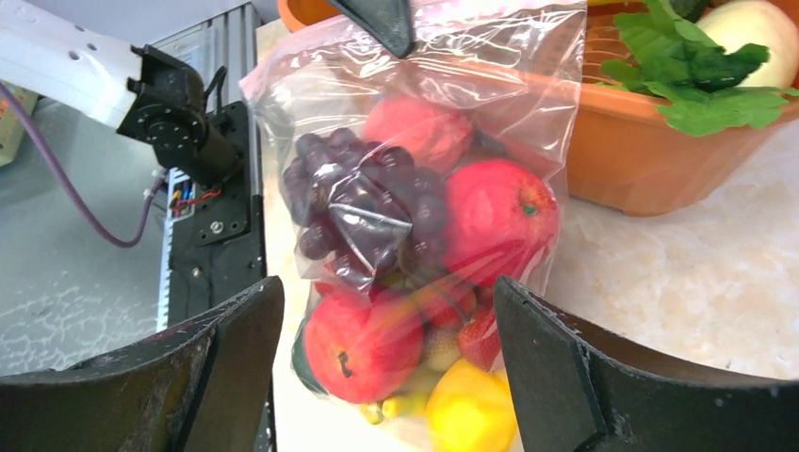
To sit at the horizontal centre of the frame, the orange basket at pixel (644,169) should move left.
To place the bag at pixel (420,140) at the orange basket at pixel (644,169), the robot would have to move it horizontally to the right in the image.
